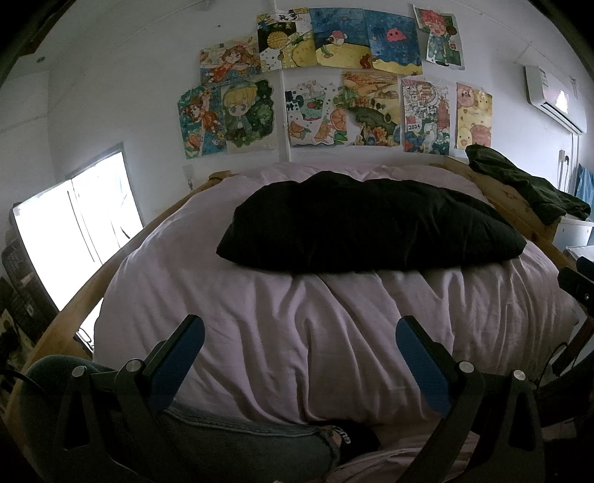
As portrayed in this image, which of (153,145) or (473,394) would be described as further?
(153,145)

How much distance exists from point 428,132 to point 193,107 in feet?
3.32

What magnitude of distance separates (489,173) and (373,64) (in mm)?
589

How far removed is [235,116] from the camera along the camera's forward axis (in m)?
0.81

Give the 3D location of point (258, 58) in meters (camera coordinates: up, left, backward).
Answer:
(0.766, 0.175, -0.655)

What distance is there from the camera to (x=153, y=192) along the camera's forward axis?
1026mm

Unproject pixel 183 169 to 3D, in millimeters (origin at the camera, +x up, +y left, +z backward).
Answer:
(398, 584, -959)

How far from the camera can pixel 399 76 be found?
0.65m

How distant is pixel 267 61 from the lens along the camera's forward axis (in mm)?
656

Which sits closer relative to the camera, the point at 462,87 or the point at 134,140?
the point at 462,87

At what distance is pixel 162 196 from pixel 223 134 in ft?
1.64

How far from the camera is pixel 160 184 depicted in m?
1.00

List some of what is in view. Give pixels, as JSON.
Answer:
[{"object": "big black puffy garment", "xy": [368, 223]}, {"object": "pale pink duvet", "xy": [297, 334]}]

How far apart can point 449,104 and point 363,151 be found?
45.7 cm

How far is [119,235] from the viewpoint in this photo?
1.22m

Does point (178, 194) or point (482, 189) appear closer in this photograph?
point (482, 189)

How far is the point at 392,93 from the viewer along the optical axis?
72.1 centimetres

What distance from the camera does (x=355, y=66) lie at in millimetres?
657
